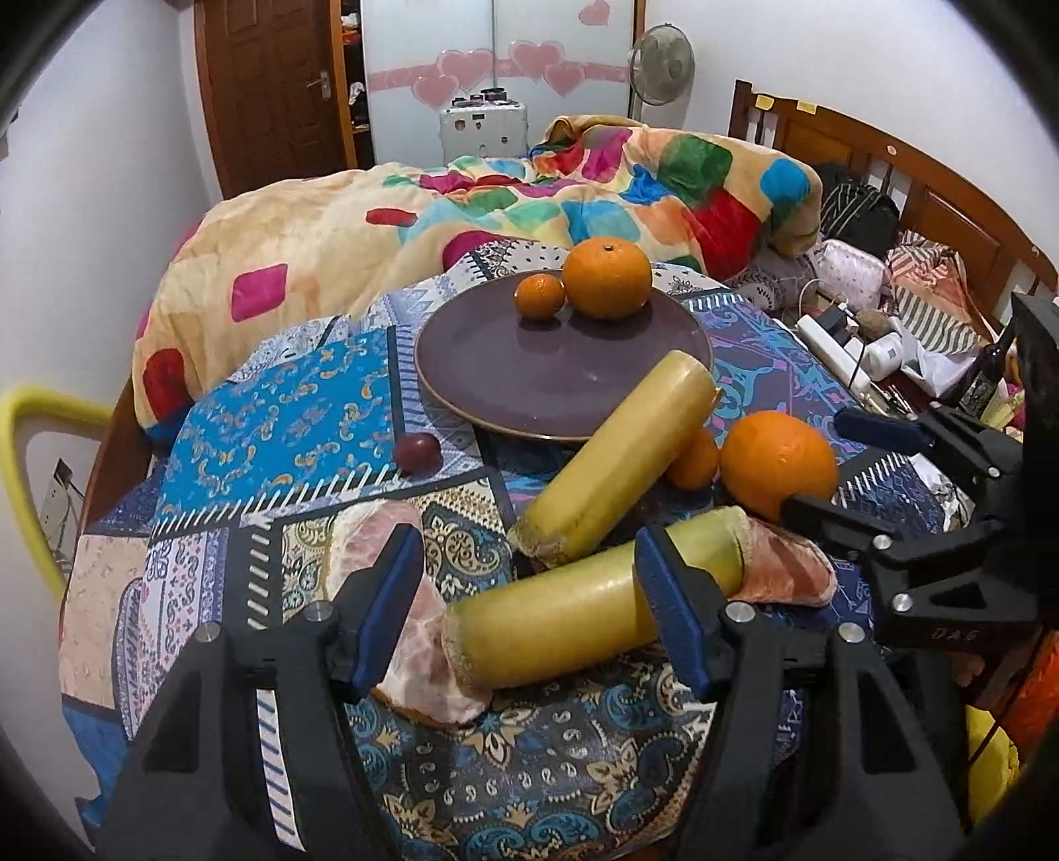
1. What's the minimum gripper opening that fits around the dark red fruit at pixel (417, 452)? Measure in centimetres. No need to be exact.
About 3 centimetres.
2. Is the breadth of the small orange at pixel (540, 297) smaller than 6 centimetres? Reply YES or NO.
YES.
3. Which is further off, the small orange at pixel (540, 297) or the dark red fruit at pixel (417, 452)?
The small orange.
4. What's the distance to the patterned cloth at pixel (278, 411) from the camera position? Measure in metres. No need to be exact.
About 0.25 metres.
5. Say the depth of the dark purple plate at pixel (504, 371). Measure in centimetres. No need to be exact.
About 26 centimetres.
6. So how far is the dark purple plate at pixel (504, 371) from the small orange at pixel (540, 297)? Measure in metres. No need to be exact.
About 0.07 metres.
